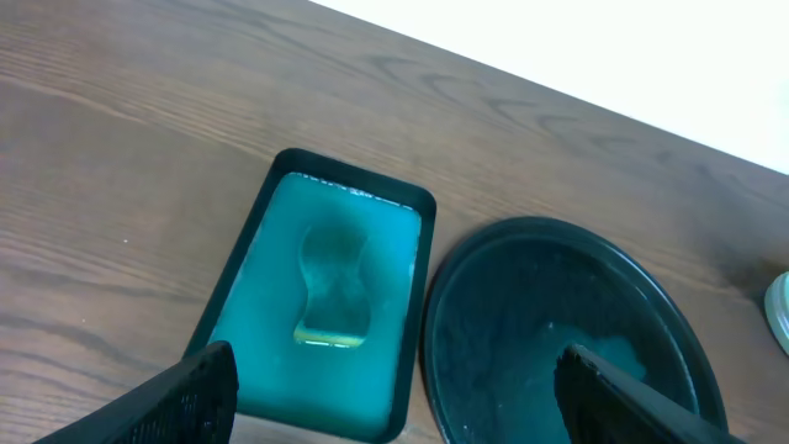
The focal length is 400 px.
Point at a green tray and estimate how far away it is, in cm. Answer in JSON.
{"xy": [266, 358], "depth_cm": 36.6}
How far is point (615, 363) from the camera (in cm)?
46.6
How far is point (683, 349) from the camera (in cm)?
49.7
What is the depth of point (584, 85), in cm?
71.3
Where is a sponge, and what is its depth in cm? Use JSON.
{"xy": [333, 290], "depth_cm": 40.5}
